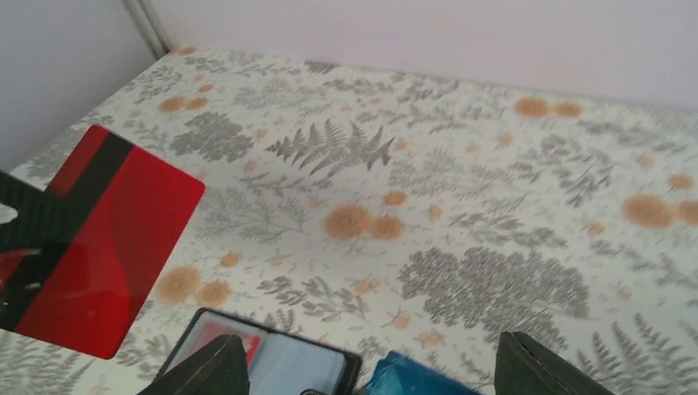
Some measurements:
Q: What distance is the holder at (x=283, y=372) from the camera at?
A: ~31.8 cm
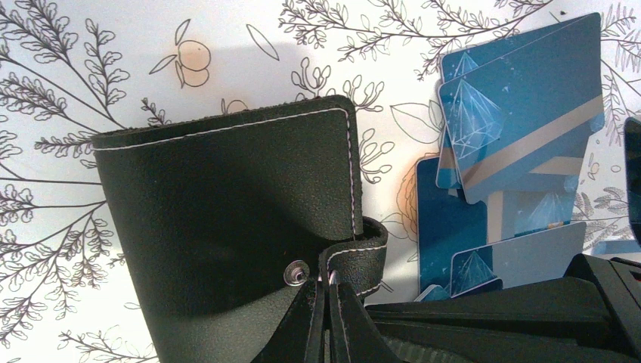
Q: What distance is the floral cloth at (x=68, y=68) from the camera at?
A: ~9.0 cm
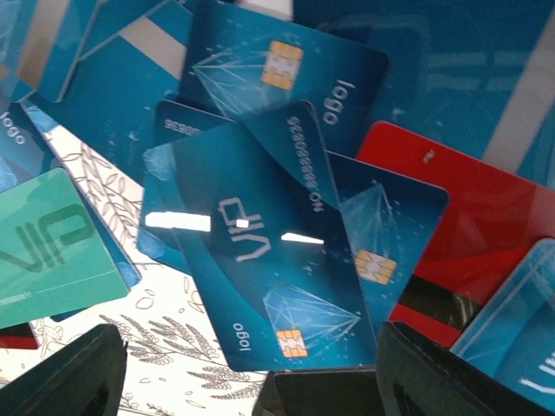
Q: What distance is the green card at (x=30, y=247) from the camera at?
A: ~13.9 cm
